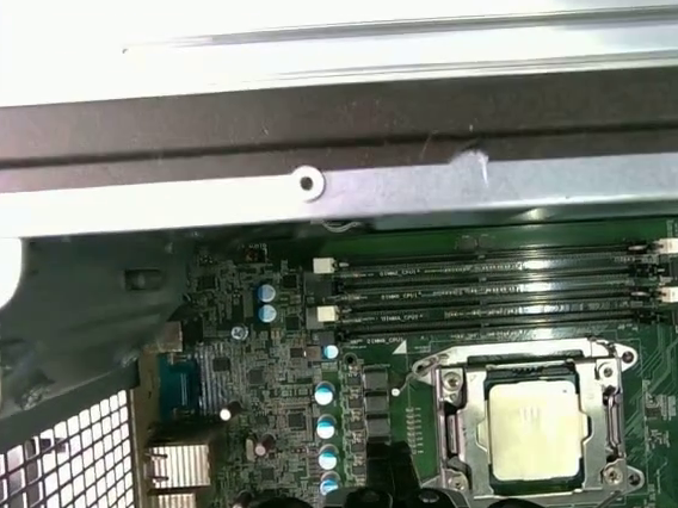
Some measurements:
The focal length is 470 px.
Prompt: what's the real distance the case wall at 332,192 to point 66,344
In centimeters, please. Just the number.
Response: 7.9

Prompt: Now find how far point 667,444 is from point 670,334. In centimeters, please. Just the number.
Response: 5.0

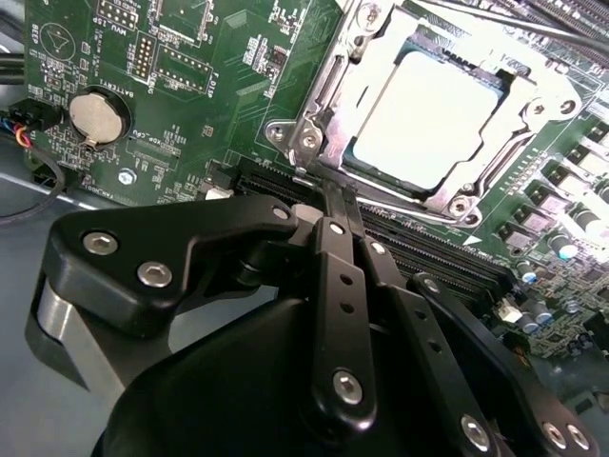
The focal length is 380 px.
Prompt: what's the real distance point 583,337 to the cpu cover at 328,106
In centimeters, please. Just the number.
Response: 19.3

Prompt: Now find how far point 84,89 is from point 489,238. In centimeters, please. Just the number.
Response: 18.1

